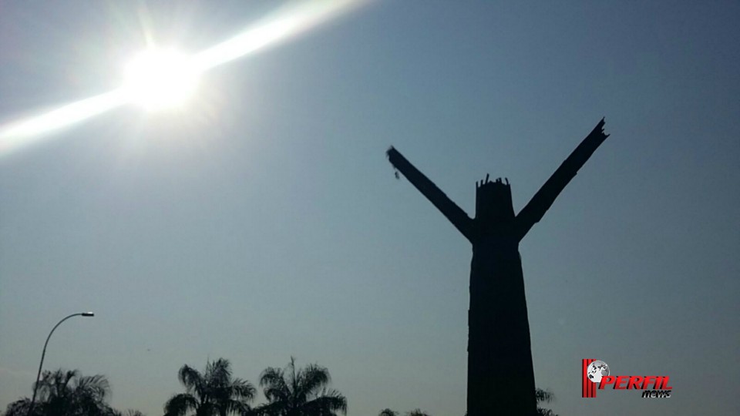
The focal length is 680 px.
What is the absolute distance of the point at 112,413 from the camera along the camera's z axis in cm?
4431

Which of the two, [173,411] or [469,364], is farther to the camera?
[173,411]

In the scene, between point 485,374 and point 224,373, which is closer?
point 485,374

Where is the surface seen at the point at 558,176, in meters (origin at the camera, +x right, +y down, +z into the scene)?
(8.61, -1.46, 31.03)

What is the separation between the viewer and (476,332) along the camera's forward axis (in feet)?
87.0

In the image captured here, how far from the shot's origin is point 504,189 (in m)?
29.3

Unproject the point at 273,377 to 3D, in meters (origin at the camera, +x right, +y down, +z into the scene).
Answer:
(-6.10, 10.71, 42.81)

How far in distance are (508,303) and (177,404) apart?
23519 mm

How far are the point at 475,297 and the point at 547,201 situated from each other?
20.5ft

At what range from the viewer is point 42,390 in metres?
42.3

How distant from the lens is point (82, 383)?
143 ft

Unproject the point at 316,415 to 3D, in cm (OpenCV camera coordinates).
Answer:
(-328, 1274, 4166)

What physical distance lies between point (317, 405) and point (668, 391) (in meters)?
20.3

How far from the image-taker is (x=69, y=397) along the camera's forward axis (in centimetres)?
4303

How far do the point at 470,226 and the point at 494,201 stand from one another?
1551mm

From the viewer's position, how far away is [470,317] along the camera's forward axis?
1075 inches

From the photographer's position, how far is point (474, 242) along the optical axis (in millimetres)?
28969

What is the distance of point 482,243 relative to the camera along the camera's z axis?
2822 cm

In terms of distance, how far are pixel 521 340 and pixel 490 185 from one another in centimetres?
689

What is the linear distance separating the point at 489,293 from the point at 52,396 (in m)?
30.6

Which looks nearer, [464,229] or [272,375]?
[464,229]
